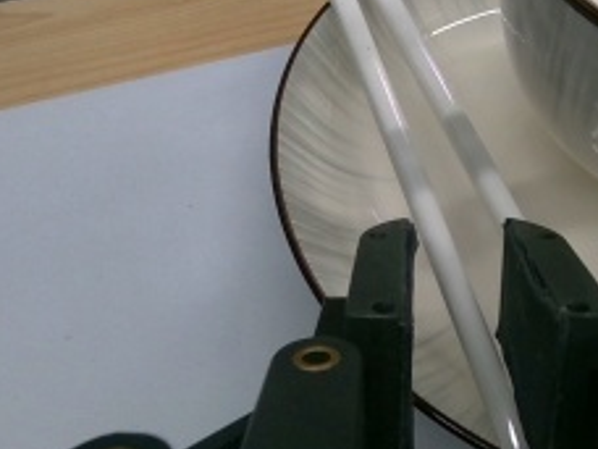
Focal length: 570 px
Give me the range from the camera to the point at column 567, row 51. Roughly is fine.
9 cm
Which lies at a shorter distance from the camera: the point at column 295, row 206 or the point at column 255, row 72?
The point at column 295, row 206
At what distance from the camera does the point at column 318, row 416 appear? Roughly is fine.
6 cm
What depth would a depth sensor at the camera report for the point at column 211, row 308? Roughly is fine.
15 cm
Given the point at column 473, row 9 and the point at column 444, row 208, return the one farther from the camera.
The point at column 473, row 9
